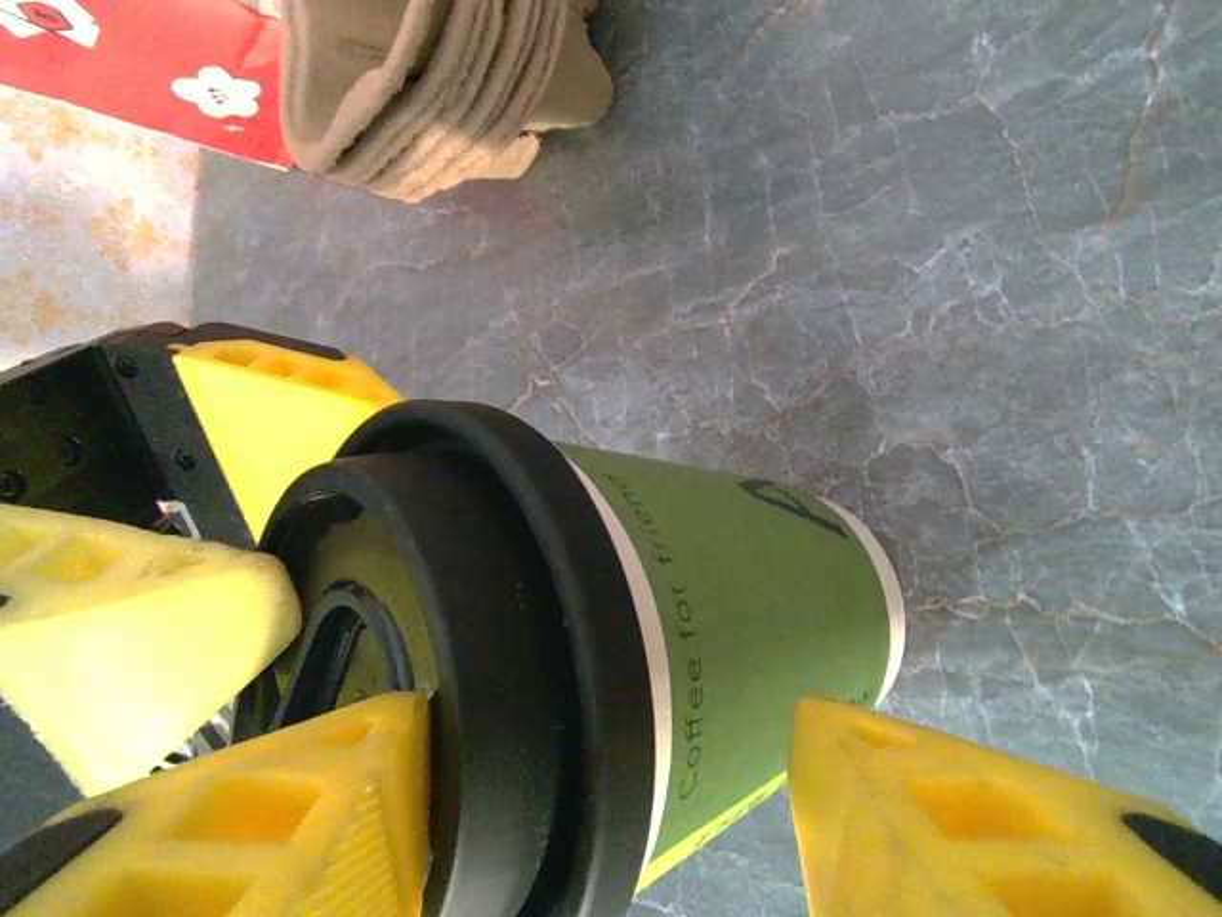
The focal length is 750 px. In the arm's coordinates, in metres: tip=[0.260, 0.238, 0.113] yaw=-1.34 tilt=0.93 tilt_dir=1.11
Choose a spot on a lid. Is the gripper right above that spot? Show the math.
Lid: at (497, 650)
Spot straight below the gripper: (621, 733)
Offset right in the picture ~ -0.001 m
Offset up in the picture ~ 0.013 m
Picture right, in the arm's axes = (cos(yaw), sin(yaw)) = (cos(-1.34), sin(-1.34)) = (0.229, -0.973)
Picture up, in the arm's axes = (-sin(yaw), cos(yaw)) = (0.973, 0.229)
Move = offset right * picture right + offset up * picture up = -0.001 * (0.229, -0.973) + 0.013 * (0.973, 0.229) = (0.012, 0.004) m
Target = tip + move = (0.260, 0.238) + (0.012, 0.004) = (0.272, 0.242) m
Distance to move = sqrt(0.012**2 + 0.004**2) = 0.013 m
Lined up (within 0.02 m)? 0.013 < 0.02, so yes
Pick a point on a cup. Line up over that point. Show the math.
Cup: at (762, 614)
Spot straight below the gripper: (621, 733)
Offset right in the picture ~ 0.000 m
Offset up in the picture ~ 0.012 m
Picture right, in the arm's axes = (cos(yaw), sin(yaw)) = (cos(-1.34), sin(-1.34)) = (0.229, -0.973)
Picture up, in the arm's axes = (-sin(yaw), cos(yaw)) = (0.973, 0.229)
Move = offset right * picture right + offset up * picture up = 0.000 * (0.229, -0.973) + 0.012 * (0.973, 0.229) = (0.012, 0.003) m
Target = tip + move = (0.260, 0.238) + (0.012, 0.003) = (0.272, 0.241) m
Distance to move = sqrt(0.012**2 + 0.003**2) = 0.012 m
Lined up before moving (within 0.02 m)? 0.012 < 0.02, so yes
